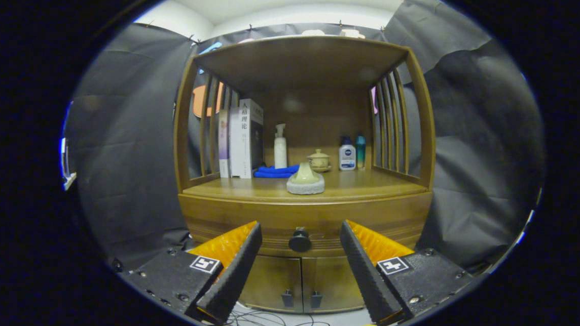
Q1. Depth estimate for the countertop stand upright books at (240,138), please. (in m) Digits only.
A1. 0.458

Q2. In terms of distance to the camera, which is greater: the blue cloth at (275,171) or the white pump bottle at (280,147)?
A2. white pump bottle

Q3. So how far away from us is the small lidded pot at (319,160) in this picture, in m? Digits only.
A3. 0.525

Q4. How far away from the viewer does pixel (192,86) sit, in m? Digits only.
A4. 0.315

Q5. Estimate the distance that separates the small lidded pot at (319,160) and pixel (216,118). (in m) Digits only.
A5. 0.368

Q6. Is pixel (342,153) nearer to the point the photo was taken from than pixel (258,72)?
A6. no

Q7. Which sits closer to the camera, pixel (410,70) or pixel (345,67), in this frame?
A7. pixel (410,70)

Q8. Would you say pixel (216,118) sits under 1 m away from the camera?
A8. yes

